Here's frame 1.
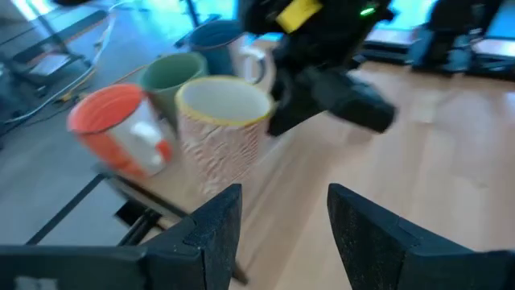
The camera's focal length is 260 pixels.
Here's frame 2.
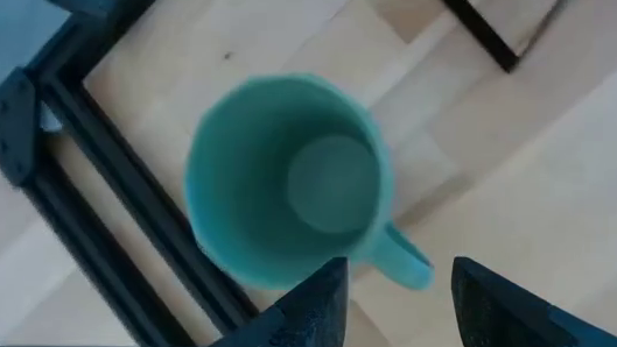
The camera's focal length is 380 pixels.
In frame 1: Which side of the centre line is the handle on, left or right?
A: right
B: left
B
